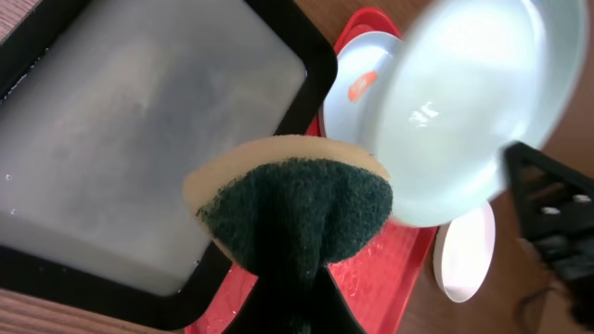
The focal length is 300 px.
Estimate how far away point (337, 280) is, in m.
0.360
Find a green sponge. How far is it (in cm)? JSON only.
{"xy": [293, 217], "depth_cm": 7.4}
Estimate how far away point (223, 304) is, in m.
0.280
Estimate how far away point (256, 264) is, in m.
0.079
